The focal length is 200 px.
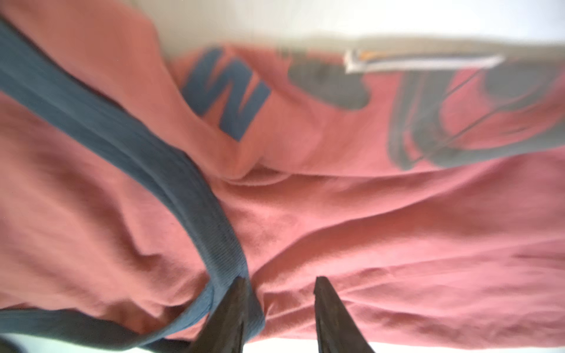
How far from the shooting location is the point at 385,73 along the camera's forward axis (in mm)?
86

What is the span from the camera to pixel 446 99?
0.286ft

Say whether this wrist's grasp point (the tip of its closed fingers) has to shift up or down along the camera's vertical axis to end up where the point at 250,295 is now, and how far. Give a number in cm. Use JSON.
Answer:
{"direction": "down", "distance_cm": 2.4}

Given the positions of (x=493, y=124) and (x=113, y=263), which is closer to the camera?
(x=493, y=124)

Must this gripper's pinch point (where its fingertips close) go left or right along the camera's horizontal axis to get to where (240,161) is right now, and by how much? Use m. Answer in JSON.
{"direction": "left", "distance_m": 0.018}

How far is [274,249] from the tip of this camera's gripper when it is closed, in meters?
0.032

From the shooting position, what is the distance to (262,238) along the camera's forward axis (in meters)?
0.118

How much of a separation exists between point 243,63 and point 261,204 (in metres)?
0.063

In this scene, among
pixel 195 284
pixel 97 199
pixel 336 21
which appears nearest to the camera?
pixel 336 21

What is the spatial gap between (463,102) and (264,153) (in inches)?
3.57

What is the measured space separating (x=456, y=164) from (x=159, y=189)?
0.145 m

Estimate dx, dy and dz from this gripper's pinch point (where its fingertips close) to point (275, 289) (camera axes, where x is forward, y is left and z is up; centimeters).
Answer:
(4.0, 0.4, -2.1)

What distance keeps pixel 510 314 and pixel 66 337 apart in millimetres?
330

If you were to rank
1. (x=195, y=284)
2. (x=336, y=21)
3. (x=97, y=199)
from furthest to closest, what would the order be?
1. (x=195, y=284)
2. (x=97, y=199)
3. (x=336, y=21)

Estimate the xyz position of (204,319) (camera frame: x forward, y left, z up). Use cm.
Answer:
(13.9, 5.5, -9.4)

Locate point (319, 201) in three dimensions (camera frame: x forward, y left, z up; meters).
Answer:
(0.109, -0.021, -0.013)

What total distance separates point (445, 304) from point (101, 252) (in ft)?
0.765

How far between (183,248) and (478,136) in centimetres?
16.2

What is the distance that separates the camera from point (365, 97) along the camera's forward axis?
0.088m

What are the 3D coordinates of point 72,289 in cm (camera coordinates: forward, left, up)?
(12.7, 13.5, -6.8)

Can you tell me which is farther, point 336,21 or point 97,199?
point 97,199

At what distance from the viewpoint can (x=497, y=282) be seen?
0.139 m

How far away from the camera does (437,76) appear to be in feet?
0.279

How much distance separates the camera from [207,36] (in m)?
0.084

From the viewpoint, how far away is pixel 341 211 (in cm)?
11.1

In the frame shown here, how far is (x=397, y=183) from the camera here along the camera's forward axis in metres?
0.106

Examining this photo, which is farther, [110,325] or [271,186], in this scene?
[110,325]
